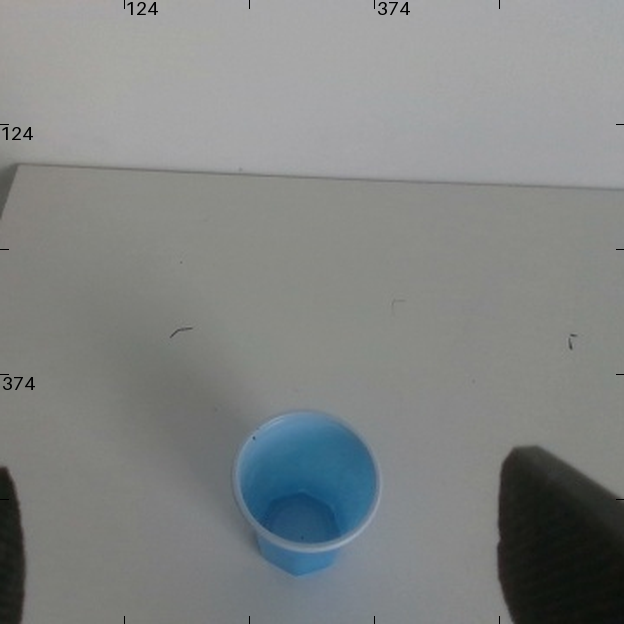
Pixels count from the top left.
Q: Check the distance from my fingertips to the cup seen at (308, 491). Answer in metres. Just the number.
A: 0.347
